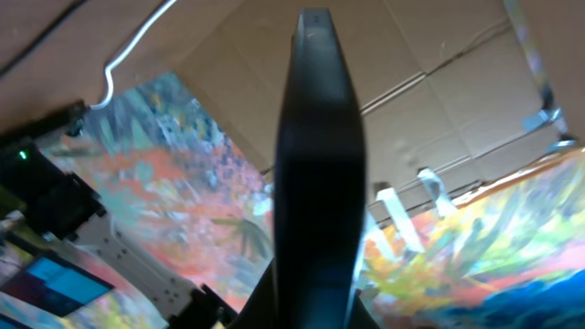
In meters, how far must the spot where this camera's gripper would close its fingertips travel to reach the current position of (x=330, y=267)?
0.045

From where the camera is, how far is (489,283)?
3.738 feet

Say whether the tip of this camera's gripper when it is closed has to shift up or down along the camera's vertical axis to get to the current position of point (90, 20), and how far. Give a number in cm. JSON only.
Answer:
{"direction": "up", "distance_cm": 19.3}

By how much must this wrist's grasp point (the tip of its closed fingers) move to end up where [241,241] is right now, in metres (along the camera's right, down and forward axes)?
(-0.222, 0.297, 1.186)

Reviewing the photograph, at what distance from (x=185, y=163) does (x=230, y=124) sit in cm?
26.9

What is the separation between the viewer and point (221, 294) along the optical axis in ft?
4.945

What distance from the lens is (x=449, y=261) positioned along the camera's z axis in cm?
112.2

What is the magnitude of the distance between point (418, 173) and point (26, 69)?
95.4 centimetres

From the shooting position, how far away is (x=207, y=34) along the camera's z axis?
0.798 m

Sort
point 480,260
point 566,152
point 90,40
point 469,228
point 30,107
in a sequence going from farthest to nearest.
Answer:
point 480,260 → point 469,228 → point 566,152 → point 30,107 → point 90,40

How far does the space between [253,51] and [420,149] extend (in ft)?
1.906

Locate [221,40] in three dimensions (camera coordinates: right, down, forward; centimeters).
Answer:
(-20.3, -35.2, 83.7)

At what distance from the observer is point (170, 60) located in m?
0.759

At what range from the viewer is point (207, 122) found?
1.001m

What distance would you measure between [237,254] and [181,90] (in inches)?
29.63

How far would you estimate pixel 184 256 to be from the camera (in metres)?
1.393

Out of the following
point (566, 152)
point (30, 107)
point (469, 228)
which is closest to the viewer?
point (30, 107)

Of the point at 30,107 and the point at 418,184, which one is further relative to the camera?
the point at 418,184

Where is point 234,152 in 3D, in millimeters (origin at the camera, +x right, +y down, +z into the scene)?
(-207, -46, 1046)

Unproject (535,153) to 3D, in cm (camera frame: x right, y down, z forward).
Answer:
(69.5, -3.2, 84.6)

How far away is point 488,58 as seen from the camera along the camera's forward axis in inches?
29.60

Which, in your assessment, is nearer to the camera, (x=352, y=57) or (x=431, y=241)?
(x=352, y=57)

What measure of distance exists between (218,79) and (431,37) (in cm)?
60.2

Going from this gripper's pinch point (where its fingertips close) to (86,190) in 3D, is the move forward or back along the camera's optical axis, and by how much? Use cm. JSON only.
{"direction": "forward", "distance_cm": 34.0}

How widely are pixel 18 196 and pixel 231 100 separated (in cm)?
61.1

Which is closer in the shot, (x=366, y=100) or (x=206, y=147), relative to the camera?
(x=366, y=100)

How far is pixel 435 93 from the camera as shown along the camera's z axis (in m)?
0.824
